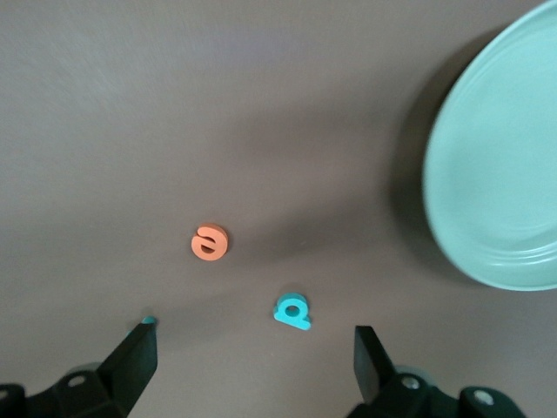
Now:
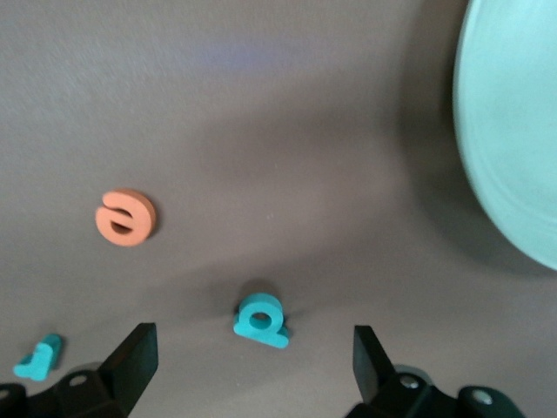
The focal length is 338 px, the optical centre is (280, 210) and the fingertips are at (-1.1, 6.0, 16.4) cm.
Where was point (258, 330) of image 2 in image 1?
[290, 317]
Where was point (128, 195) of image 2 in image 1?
[213, 228]
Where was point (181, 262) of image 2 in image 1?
[243, 271]
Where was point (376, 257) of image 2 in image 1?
[371, 270]
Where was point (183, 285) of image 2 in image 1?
[243, 285]
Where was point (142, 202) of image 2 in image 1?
[221, 232]
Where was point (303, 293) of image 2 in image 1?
[321, 292]
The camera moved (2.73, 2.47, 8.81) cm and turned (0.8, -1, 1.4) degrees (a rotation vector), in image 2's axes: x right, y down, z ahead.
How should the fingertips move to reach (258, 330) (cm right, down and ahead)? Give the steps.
Same point in image 1: (290, 317)
Lens distortion: small
Without the rotation = (290, 317) rotated by (-0.8, 1, -1.4) degrees = (299, 322)
Shift in x = 299 - 258 = 41 px
Pixels from centre = 299 - 280 = 19 px
Depth = (focal length × move right - pixels from centre × move ahead) / shift = (338 × 2.73 - 19 × 8.81) / 41 = (922.74 - 167.39) / 41 = 755.35 / 41 = 18.4 cm
Right of the camera = (x - centre x) × depth / focal length = (258 - 280) × 18.4 / 338 = -1.2 cm
Down from the camera = (y - centre y) × depth / focal length = (330 - 210) × 18.4 / 338 = 6.5 cm
From the fingertips = (right, down, depth) - fingertips = (-1.2, 6.5, 18.4) - (-1.1, 6.0, 16.4) = (-0.1, 0.5, 2.0) cm
Between the fingers? no
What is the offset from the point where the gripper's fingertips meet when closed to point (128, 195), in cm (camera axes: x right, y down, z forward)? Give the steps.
Same point in image 1: (213, 228)
Lens distortion: small
Without the rotation = (213, 228) rotated by (-0.8, 1, -1.4) degrees = (220, 234)
Shift in x = 220 - 128 = 92 px
Pixels from centre = 220 - 280 = -60 px
Depth = (focal length × move right - pixels from centre × move ahead) / shift = (338 × 2.73 - (-60) × 8.81) / 92 = (922.74 - (-528.6)) / 92 = 1451.34 / 92 = 15.8 cm
Right of the camera = (x - centre x) × depth / focal length = (128 - 280) × 15.8 / 338 = -7.1 cm
Down from the camera = (y - centre y) × depth / focal length = (195 - 210) × 15.8 / 338 = -0.7 cm
From the fingertips = (right, down, depth) - fingertips = (-7.1, -0.7, 15.8) - (-1.1, 6.0, 16.4) = (-6.0, -6.7, -0.6) cm
Between the fingers? no
